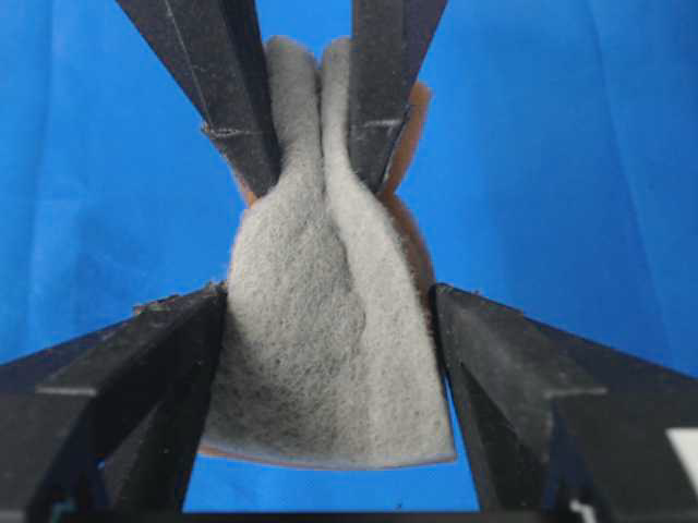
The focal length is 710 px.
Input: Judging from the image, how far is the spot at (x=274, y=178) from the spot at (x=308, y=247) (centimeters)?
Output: Somewhere around 1.8 centimeters.
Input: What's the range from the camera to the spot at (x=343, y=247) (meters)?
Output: Estimated at 0.137 meters.
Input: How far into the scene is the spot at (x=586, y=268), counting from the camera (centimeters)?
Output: Roughly 32.5 centimeters.
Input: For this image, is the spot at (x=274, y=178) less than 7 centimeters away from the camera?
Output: no
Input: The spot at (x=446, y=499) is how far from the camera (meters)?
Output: Estimated at 0.281 meters.
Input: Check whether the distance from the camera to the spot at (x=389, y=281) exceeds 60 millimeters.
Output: yes
